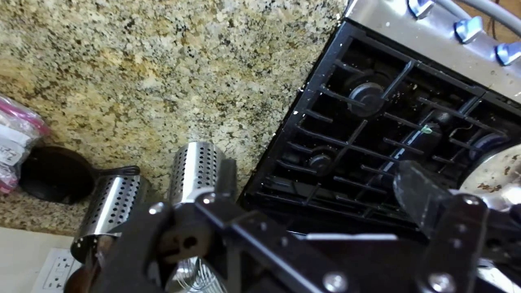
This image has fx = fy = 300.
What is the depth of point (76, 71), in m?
0.545
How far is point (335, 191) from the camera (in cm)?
81.4
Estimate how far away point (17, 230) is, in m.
0.625
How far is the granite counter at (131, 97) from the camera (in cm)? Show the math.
True size ≈ 54.3 cm
Edges: (10, 97), (294, 97)
Size in pixels = 294 - 10 = 284 px
Distance = focal length · true size / size in pixels = 300 · 54.3 / 284 = 57.4 cm
